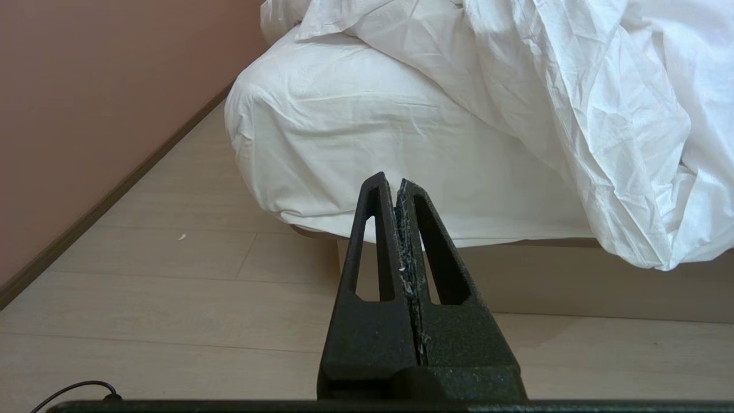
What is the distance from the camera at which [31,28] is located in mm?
986

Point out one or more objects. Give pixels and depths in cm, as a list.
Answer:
- hanging duvet [619, 144]: 38.9 cm

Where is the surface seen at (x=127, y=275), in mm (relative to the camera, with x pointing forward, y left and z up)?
(1001, 656, -182)

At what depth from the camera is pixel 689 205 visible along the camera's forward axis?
0.45 metres

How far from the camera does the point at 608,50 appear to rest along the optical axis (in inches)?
14.84

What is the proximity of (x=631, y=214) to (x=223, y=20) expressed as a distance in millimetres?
2150

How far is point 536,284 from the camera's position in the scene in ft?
2.58

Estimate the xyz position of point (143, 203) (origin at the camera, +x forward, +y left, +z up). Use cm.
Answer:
(126.4, 77.2, 1.5)

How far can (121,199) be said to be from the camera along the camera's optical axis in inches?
50.67

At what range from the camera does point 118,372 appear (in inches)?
30.80

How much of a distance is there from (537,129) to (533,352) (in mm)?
552

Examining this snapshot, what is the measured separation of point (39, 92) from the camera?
1009mm

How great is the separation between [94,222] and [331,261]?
807mm

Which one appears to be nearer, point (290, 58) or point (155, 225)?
point (290, 58)

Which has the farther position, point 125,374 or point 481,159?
point 125,374

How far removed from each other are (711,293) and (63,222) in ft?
5.44

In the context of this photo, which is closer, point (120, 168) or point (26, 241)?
point (26, 241)

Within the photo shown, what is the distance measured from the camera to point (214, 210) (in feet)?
4.02
